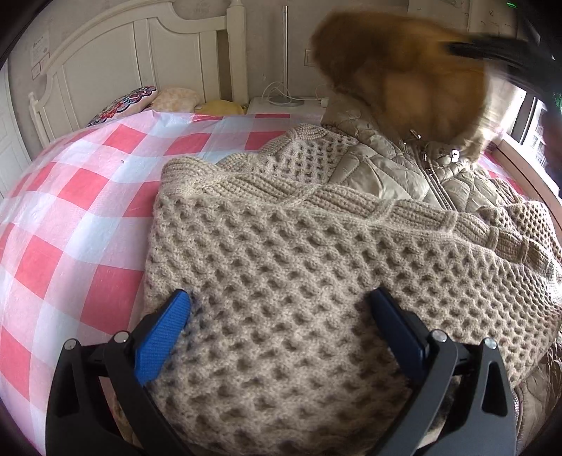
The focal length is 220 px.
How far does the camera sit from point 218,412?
6.7 centimeters
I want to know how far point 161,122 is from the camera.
28.8 centimeters
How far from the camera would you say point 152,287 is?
10.4 centimeters
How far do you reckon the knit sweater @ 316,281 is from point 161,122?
34.7 centimeters
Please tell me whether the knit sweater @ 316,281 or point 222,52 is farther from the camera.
point 222,52
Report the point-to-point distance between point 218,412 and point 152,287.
7.5 centimeters
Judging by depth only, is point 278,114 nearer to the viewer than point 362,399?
no
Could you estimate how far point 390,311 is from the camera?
8.5 centimeters
